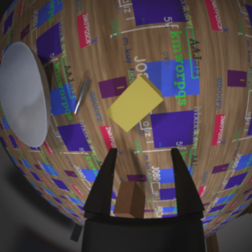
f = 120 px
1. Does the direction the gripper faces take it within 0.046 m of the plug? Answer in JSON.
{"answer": false}
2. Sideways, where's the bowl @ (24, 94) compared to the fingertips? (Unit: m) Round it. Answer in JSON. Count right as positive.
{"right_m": -0.24}
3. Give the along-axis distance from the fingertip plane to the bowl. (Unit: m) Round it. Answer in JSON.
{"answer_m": 0.07}
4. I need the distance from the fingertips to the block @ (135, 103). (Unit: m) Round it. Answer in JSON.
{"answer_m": 0.05}
